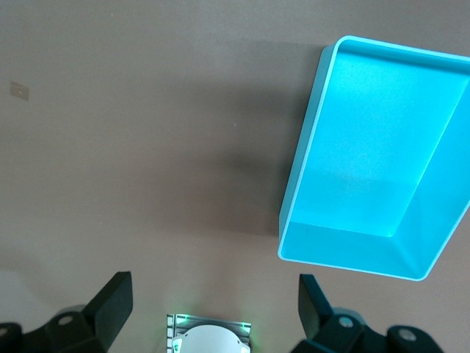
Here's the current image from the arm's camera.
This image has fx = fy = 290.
Q1. Give the end-effector-frame move to the bin near (308, 177), all three parts.
(A) right 13.8 cm; up 2.2 cm; forward 33.1 cm
(B) right 13.8 cm; down 2.2 cm; forward 33.1 cm
(C) left 13.8 cm; up 2.2 cm; forward 33.1 cm
(D) left 13.8 cm; down 2.2 cm; forward 33.1 cm
A1. (A) right 13.8 cm; up 2.2 cm; forward 33.1 cm

